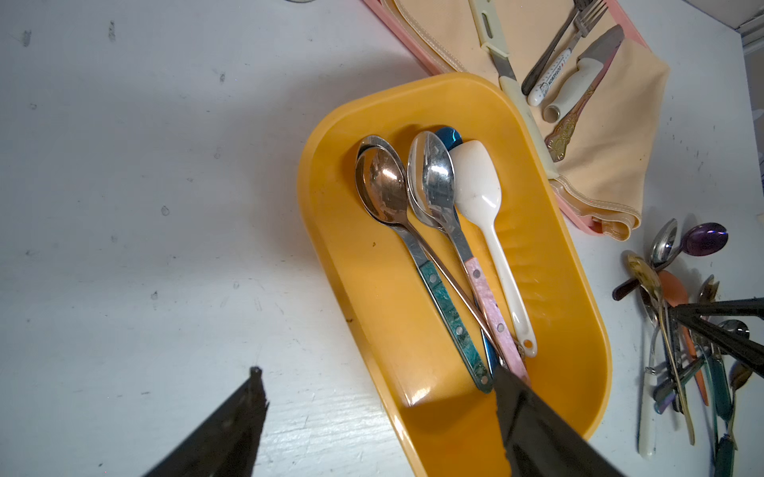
sideways offset the spoon located at 648,279 vs gripper
Tell me briefly.
=> Roughly 297 millimetres right.
From the fingertips, how far forward (along the gripper axis) is the spoon located at 648,279? Tell me briefly.
=> I'd say 177 millimetres.
